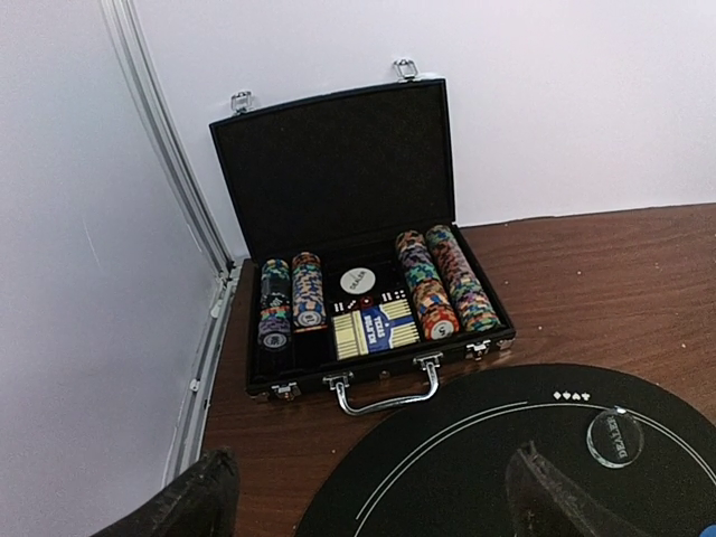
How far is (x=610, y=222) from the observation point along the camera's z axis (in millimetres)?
538

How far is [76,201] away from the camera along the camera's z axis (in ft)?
0.976

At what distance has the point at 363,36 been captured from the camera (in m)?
0.397

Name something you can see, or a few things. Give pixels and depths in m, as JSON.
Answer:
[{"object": "open black case", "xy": [336, 168], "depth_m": 0.468}]

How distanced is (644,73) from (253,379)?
0.688m

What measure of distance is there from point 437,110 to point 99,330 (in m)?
0.471

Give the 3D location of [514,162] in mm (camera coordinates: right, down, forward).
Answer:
(215, -173, 513)

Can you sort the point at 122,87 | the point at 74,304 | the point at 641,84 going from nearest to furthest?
the point at 74,304 → the point at 122,87 → the point at 641,84

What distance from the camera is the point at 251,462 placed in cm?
34.2

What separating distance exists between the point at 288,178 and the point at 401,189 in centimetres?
15.1

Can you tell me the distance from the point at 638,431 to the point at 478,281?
25.2cm

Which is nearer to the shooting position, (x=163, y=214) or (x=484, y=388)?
(x=484, y=388)

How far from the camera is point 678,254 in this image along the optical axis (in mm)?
462

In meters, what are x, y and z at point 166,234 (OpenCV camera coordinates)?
(-0.284, -0.063, 0.472)

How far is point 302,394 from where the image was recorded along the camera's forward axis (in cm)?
39.6

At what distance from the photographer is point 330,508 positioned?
0.981 feet

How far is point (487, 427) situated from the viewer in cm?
33.4

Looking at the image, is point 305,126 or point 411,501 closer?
point 411,501
